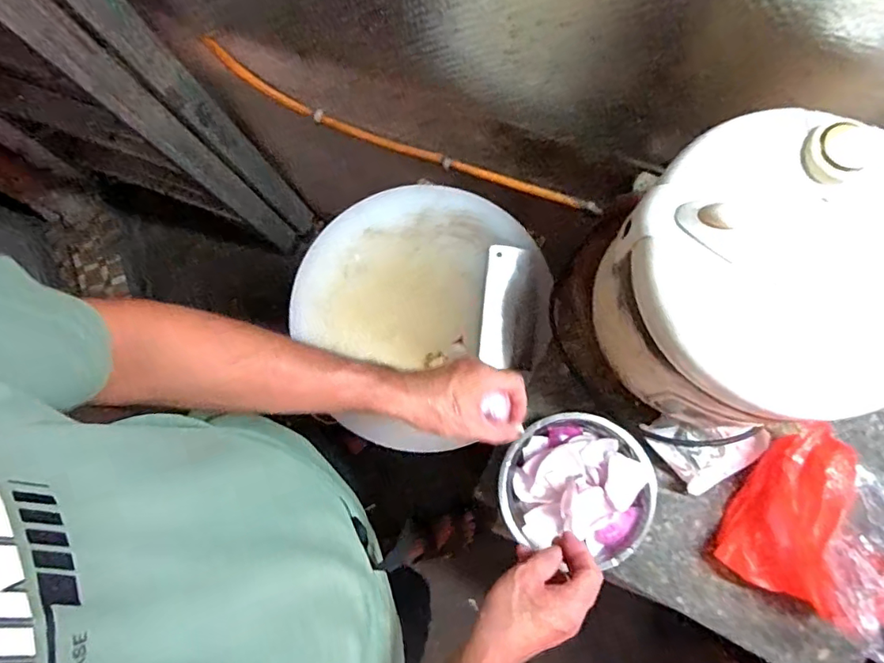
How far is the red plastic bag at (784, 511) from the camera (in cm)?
54.2
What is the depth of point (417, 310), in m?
0.712
